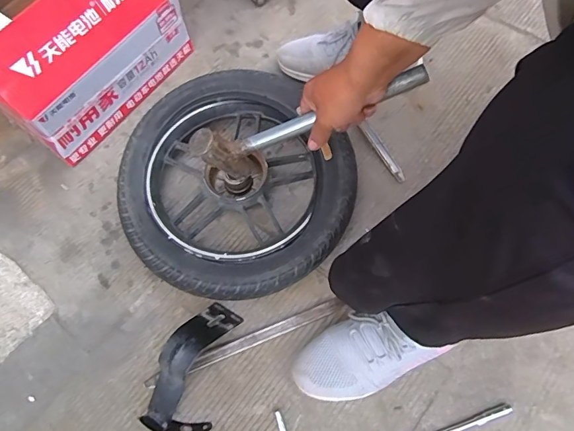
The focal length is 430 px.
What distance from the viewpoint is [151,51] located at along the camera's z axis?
745 mm

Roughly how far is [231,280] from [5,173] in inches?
18.47

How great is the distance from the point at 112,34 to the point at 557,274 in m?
0.678

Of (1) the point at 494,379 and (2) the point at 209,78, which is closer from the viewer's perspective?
(1) the point at 494,379

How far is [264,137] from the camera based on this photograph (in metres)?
0.561

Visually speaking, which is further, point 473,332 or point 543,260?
point 473,332

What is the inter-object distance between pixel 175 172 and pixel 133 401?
0.359 metres

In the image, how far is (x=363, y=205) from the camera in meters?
0.709

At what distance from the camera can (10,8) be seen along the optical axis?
71.7cm

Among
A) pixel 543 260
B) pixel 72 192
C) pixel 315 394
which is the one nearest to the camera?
pixel 543 260

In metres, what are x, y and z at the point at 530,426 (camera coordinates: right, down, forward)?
(0.322, 0.279, 0.566)

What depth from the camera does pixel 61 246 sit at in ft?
2.245

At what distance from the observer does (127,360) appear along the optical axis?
607mm

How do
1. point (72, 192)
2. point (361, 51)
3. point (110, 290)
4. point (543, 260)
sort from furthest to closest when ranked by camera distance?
point (72, 192), point (110, 290), point (361, 51), point (543, 260)

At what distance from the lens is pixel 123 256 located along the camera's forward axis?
26.46 inches

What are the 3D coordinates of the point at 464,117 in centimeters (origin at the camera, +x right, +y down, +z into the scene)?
(31.5, -17.3, 75.9)

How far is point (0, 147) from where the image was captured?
754 mm

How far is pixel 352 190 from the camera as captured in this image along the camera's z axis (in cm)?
60.6

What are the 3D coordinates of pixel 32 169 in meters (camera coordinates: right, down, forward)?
(-0.440, -0.080, 0.741)

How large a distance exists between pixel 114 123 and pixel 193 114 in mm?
167

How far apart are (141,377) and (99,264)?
189mm

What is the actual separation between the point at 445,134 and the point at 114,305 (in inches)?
24.26

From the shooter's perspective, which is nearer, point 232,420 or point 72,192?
point 232,420
